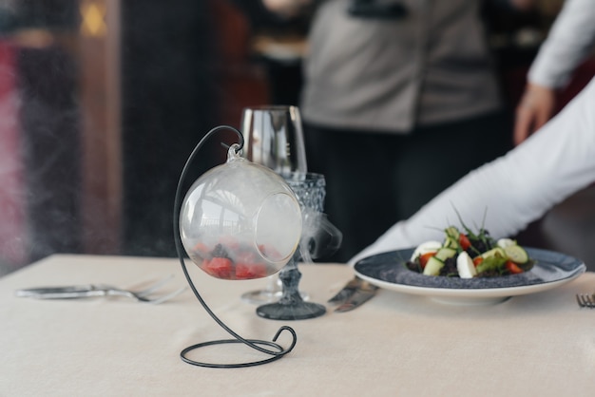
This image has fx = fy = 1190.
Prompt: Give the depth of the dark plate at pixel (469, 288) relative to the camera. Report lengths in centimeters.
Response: 124.5

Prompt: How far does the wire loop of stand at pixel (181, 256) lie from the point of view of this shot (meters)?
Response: 1.140

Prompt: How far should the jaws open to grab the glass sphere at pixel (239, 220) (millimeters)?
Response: 114

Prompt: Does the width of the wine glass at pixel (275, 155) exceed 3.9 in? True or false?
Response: false

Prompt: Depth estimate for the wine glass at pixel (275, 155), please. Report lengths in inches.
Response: 52.2

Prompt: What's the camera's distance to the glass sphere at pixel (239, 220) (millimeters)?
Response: 1109

